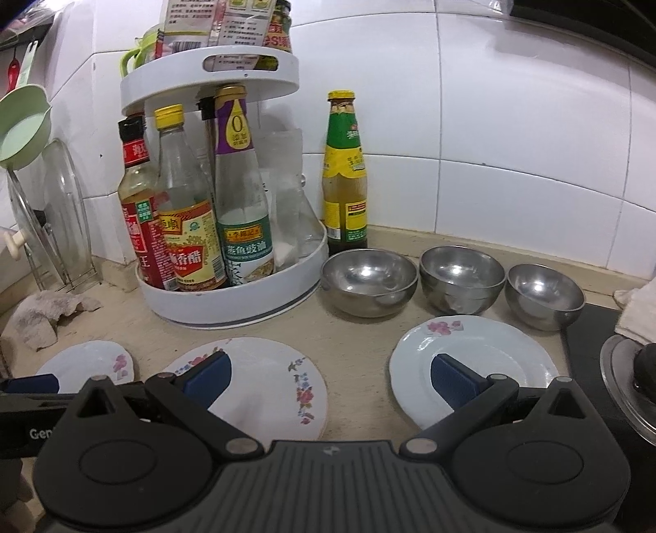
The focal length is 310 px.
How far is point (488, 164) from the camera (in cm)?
39.0
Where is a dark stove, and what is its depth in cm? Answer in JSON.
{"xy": [586, 347], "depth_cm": 26.9}
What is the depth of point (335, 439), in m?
0.222
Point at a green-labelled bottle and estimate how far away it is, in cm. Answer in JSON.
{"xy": [344, 172], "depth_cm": 40.8}
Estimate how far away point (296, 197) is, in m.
0.379
